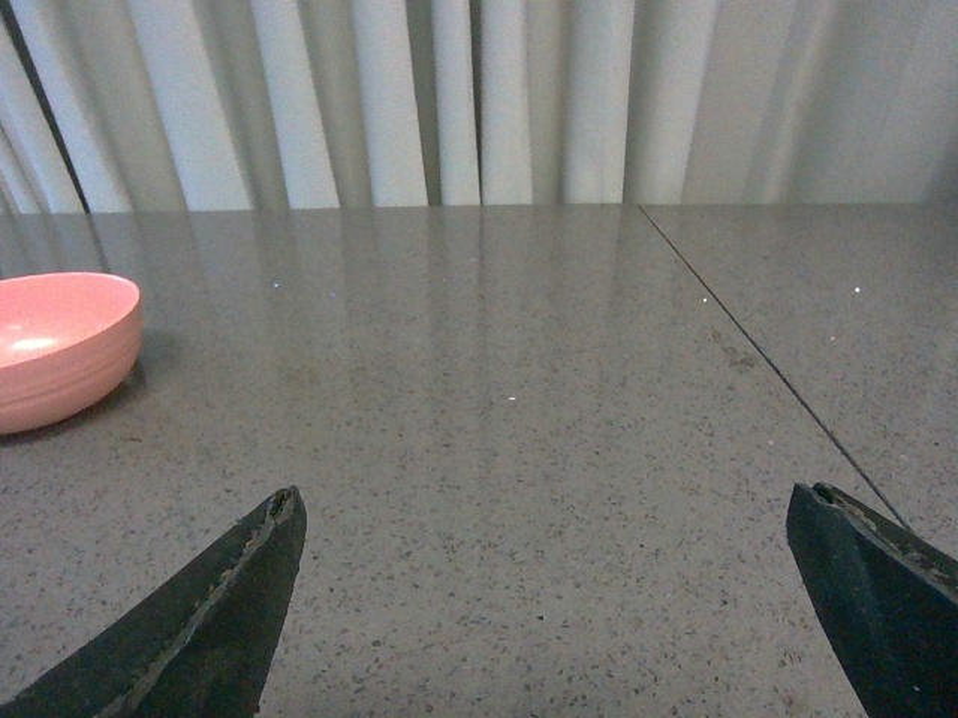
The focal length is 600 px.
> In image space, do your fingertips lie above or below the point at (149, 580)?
The fingertips appear above the point at (149, 580) in the photo.
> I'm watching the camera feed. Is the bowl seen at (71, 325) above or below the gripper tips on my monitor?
The bowl seen at (71, 325) appears above the gripper tips in the image.
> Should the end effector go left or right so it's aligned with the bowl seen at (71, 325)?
Looks like left.
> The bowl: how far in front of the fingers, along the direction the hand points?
Approx. 274 mm.
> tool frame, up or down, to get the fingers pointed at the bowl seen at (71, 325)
It's down.
